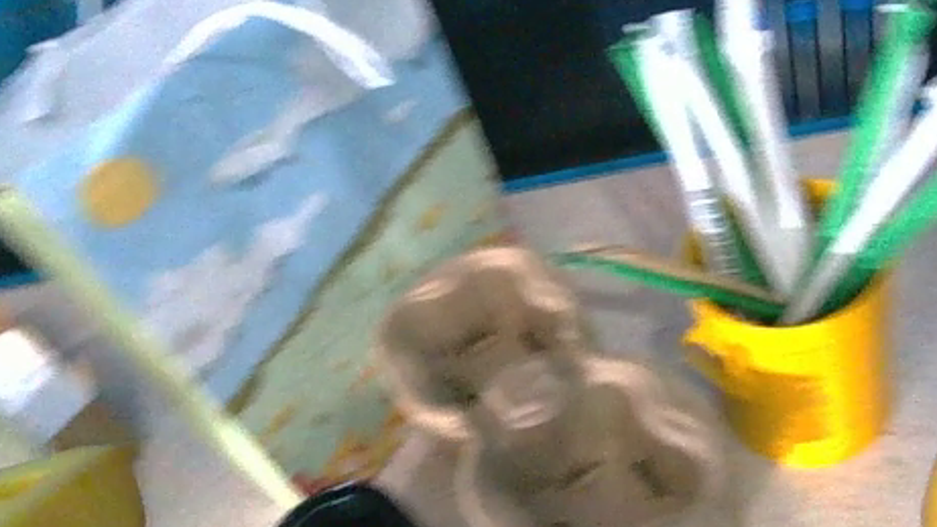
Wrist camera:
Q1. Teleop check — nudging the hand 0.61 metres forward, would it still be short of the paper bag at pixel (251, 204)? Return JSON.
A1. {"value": false}

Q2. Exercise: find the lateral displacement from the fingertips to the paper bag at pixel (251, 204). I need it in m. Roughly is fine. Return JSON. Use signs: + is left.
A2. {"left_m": 0.12}

